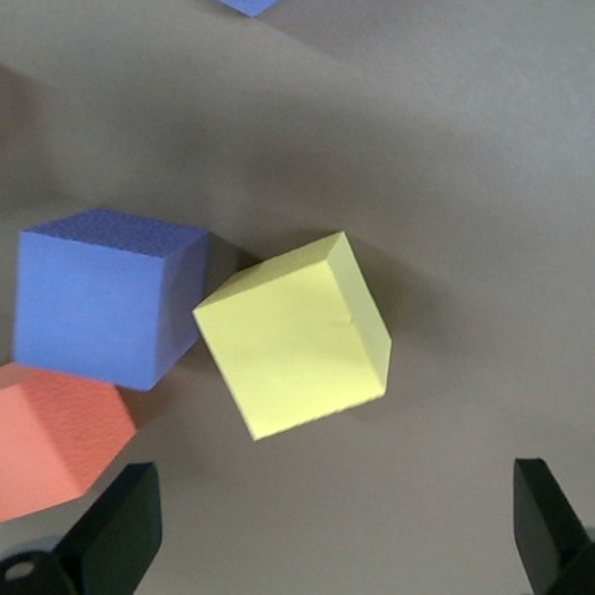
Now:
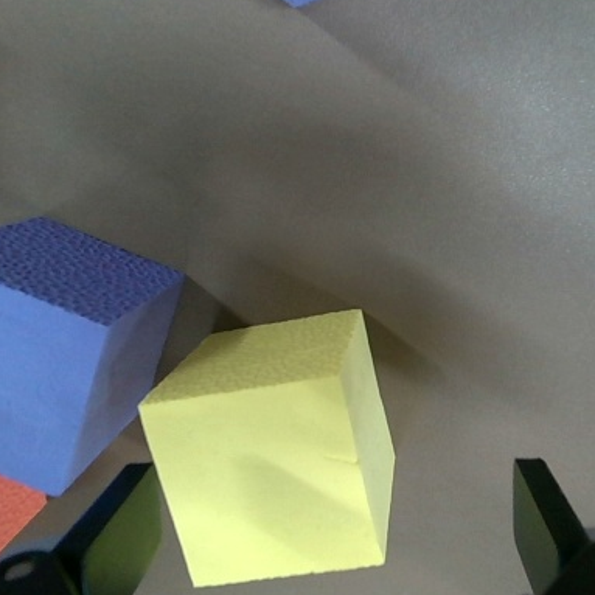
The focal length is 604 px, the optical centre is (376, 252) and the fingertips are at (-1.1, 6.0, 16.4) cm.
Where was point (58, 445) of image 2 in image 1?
[142, 353]
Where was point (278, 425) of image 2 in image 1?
[291, 304]
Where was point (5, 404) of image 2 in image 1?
[101, 330]
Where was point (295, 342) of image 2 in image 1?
[296, 257]
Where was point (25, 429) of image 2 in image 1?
[118, 346]
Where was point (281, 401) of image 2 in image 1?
[291, 286]
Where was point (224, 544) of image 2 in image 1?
[270, 400]
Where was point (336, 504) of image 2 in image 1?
[342, 355]
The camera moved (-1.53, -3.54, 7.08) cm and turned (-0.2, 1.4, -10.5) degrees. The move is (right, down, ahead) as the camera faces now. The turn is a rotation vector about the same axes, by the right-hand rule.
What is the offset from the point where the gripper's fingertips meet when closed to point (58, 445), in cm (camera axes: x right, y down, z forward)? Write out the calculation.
Same point in image 1: (142, 353)
Lens distortion: small
With the camera's turn undone = (142, 353) rotated by (0.2, -1.4, 10.5) degrees = (111, 306)
Parallax in y = 306 − 445 = -139 px
Pixels from centre = 306 − 252 = 54 px
Depth = (focal length × move down − pixels from centre × move ahead) / parallax = (604 × (-3.54) − 54 × 7.08) / (-139) = (-2138.16 − 382.32) / (-139) = -2520.48 / (-139) = 18.1 cm
Right of the camera ≈ -9.7 cm
Down from the camera ≈ 5.8 cm
From the fingertips = (right, down, depth) − fingertips = (-9.7, 5.8, 18.1) − (-1.1, 6.0, 16.4) = (-8.6, -0.2, 1.7) cm
Is that point where the fingertips would close? no
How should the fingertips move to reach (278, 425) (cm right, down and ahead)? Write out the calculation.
Same point in image 1: (291, 304)
Lens distortion: small
With the camera's turn undone = (291, 304) rotated by (0.2, -1.4, 10.5) degrees = (268, 284)
Parallax in y = 284 − 425 = -141 px
Pixels from centre = 284 − 252 = 32 px
Depth = (focal length × move down − pixels from centre × move ahead) / parallax = (604 × (-3.54) − 32 × 7.08) / (-141) = (-2138.16 − 226.56) / (-141) = -2364.72 / (-141) = 16.8 cm
Right of the camera = (x − centre x) × depth / focal length = (278 − 376) × 16.8 / 604 = -2.7 cm
Down from the camera = (y − centre y) × depth / focal length = (425 − 252) × 16.8 / 604 = 4.8 cm
From the fingertips = (right, down, depth) − fingertips = (-2.7, 4.8, 16.8) − (-1.1, 6.0, 16.4) = (-1.6, -1.2, 0.4) cm
Is that point where the fingertips would close? maybe
